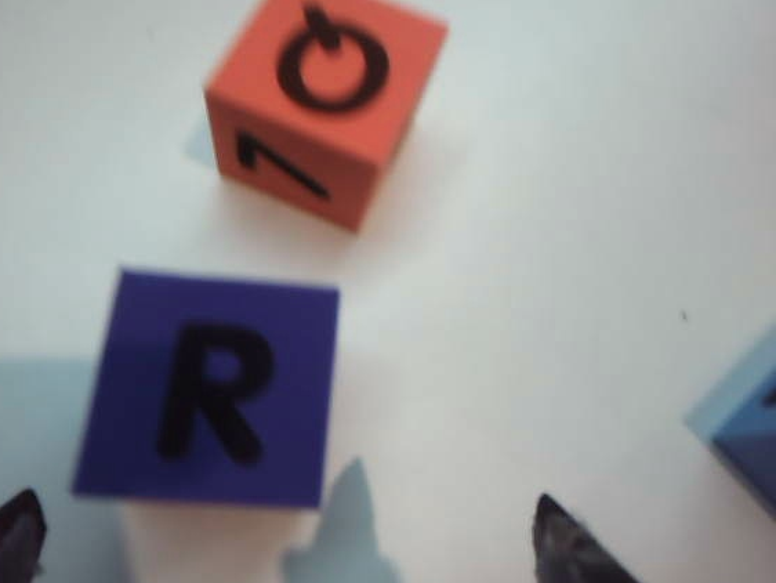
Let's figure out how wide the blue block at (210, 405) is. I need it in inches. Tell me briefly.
The blue block at (210, 405) is approximately 1.9 inches in width.
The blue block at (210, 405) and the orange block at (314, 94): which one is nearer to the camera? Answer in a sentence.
Comparing the blue block at (210, 405) with the orange block at (314, 94), the nearer to the camera is the blue block.
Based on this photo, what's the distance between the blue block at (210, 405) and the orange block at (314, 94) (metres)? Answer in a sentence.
distance from the blue block at (210, 405) to the orange block at (314, 94) is roughly 0.083 metres
